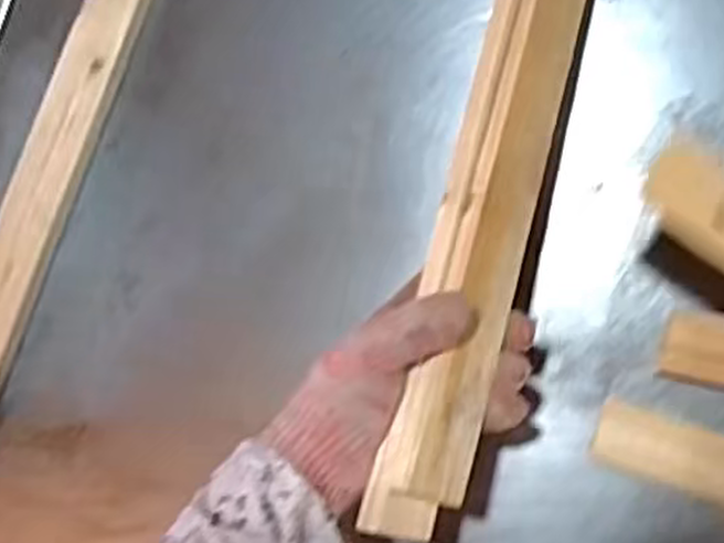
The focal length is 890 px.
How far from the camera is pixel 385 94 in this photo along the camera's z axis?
0.607 m

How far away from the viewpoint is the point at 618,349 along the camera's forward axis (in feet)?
1.828

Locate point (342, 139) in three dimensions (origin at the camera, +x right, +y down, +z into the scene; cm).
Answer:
(-1.1, -9.0, 60.9)

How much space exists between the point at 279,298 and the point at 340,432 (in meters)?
0.175

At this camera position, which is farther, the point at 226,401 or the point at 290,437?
the point at 226,401

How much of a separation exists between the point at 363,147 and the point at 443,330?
198 mm

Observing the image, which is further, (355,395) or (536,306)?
(536,306)

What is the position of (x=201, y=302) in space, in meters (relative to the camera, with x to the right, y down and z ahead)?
(-0.103, 0.020, 0.624)

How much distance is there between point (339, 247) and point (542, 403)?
6.65 inches

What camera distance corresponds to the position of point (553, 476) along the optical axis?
560mm

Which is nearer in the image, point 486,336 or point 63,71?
point 486,336

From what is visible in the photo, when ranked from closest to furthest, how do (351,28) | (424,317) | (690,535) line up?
(424,317) → (690,535) → (351,28)

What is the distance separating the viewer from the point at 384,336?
44.7 centimetres

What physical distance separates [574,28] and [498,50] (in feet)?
0.177

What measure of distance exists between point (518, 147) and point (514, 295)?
3.33 inches

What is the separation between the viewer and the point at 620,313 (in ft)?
1.829

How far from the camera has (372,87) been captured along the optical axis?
0.609m

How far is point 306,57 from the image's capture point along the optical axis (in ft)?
2.023

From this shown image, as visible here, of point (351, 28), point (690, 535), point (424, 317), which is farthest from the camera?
point (351, 28)

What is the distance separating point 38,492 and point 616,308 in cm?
40.0

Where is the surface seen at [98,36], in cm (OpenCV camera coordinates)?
(-17.5, -16.2, 63.8)

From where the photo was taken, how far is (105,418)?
0.641 meters

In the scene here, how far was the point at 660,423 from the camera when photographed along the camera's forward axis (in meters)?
0.533
